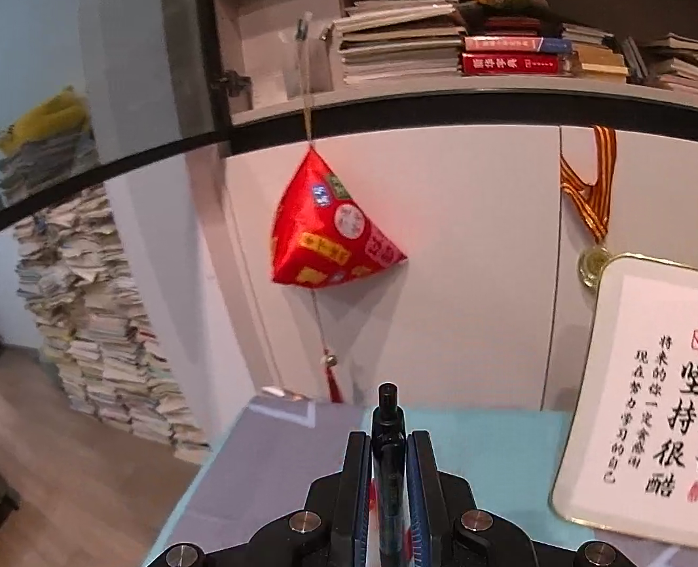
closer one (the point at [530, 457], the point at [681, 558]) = point at [681, 558]
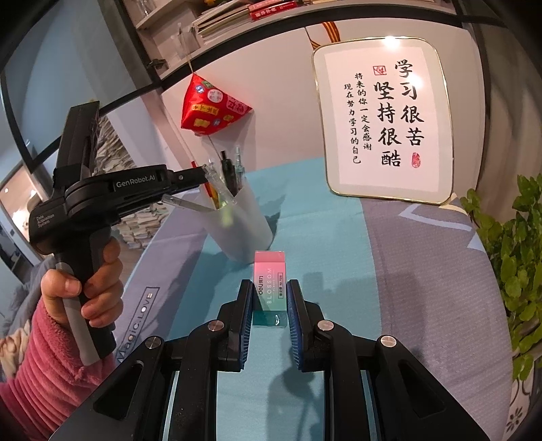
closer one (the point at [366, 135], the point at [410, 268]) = point at [410, 268]
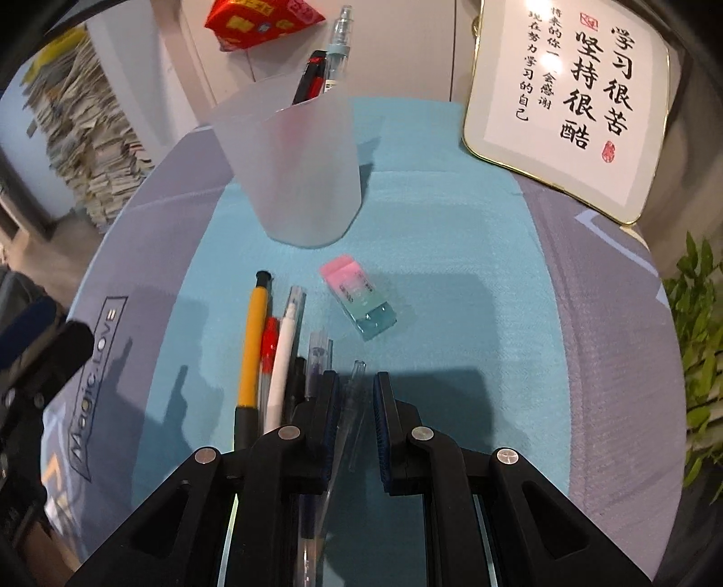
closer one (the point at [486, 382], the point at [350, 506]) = point at [350, 506]
